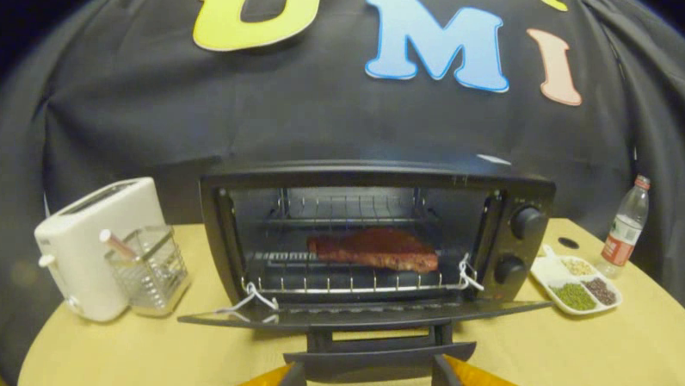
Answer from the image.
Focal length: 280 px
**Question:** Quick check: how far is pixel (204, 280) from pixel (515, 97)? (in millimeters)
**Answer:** 817 millimeters

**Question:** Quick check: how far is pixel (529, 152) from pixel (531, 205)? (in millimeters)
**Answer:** 497 millimeters

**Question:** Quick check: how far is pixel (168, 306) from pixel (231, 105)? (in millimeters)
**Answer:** 456 millimeters

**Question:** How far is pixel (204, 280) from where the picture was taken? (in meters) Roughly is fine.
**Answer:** 0.38 meters

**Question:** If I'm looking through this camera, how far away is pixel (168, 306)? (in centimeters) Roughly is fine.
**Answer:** 30 centimeters

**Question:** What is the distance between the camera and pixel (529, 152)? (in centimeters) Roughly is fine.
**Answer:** 61 centimeters

